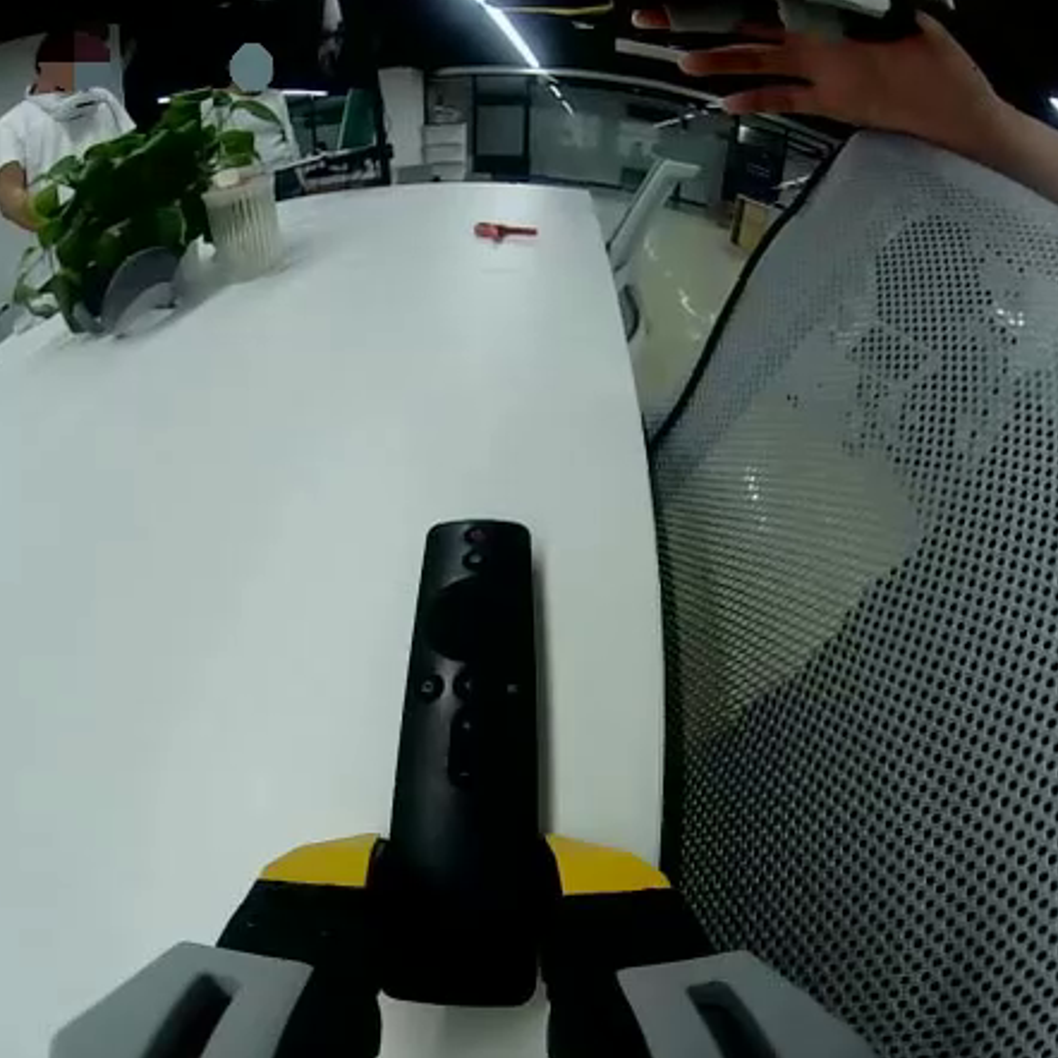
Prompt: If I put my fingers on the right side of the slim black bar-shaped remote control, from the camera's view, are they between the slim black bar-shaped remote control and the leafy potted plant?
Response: No.

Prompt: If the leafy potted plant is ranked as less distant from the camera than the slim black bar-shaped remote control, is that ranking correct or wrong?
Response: Wrong.

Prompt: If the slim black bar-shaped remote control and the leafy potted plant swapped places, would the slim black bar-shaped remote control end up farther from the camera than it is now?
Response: Yes.

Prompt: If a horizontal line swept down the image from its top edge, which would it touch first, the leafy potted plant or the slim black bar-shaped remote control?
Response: The leafy potted plant.

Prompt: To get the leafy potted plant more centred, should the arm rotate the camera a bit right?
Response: No.

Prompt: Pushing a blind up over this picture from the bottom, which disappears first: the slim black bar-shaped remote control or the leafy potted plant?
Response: The slim black bar-shaped remote control.

